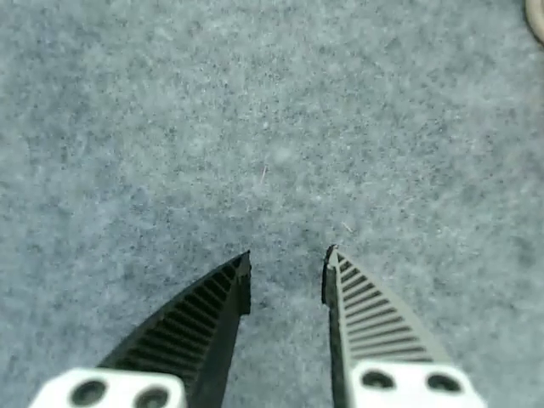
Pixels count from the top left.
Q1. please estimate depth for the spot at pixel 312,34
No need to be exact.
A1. 14cm.

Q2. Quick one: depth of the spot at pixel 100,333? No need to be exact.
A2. 13cm.

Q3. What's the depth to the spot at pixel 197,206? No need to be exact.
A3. 13cm.

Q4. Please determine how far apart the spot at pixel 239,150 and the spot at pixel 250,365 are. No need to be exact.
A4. 7cm.

